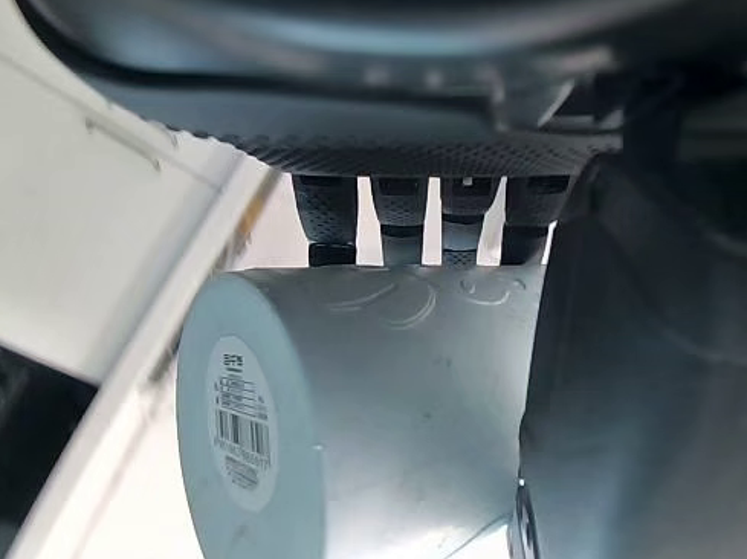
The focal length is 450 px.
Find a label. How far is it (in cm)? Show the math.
Pixel: (245, 432)
Edges: (230, 338), (255, 510)
Apparent span = √((255 - 230)² + (510 - 338)²) = 174 px
Physical span ≈ 3.5 cm
Distance from the camera = focal length × physical span / apparent span = 450 × 3.5 / 174 = 9.1 cm
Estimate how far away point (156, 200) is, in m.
0.848
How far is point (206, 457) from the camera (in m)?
0.105
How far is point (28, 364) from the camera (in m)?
0.750
